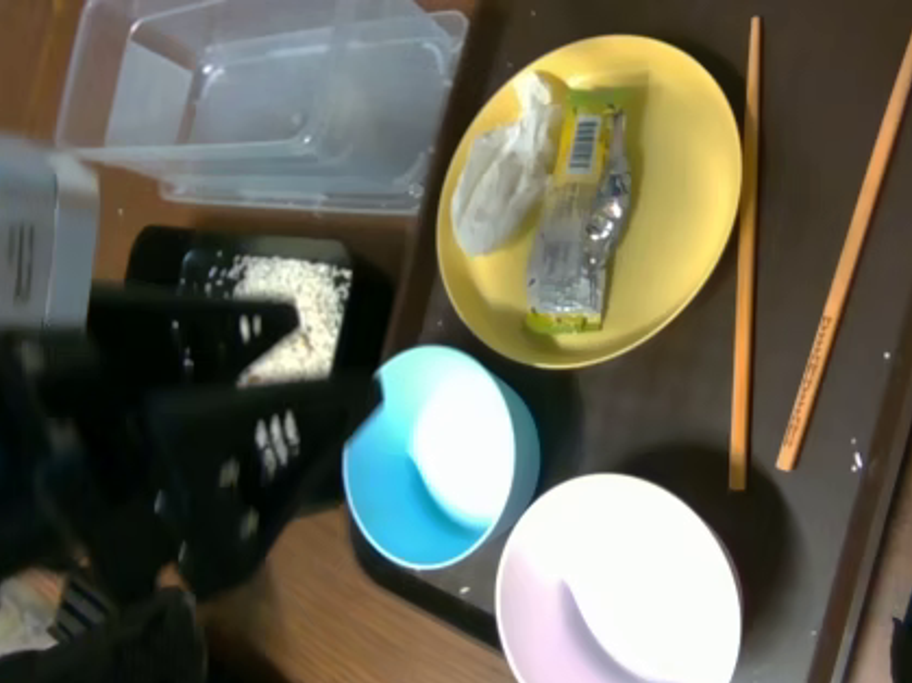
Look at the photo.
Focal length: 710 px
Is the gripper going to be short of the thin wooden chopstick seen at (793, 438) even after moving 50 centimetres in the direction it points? no
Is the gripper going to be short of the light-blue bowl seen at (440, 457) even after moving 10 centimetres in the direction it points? yes
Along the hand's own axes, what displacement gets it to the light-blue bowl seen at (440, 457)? left: 6.1 centimetres / down: 14.4 centimetres / forward: 29.9 centimetres
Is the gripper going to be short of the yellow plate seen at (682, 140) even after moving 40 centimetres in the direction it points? no
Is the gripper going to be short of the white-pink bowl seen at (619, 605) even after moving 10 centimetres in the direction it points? yes
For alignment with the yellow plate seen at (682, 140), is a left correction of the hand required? no
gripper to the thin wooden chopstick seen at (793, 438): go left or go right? right
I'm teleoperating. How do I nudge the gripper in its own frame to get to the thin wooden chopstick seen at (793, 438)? right: 11.5 centimetres / down: 8.3 centimetres / forward: 21.1 centimetres
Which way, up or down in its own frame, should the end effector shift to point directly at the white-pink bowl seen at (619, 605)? down
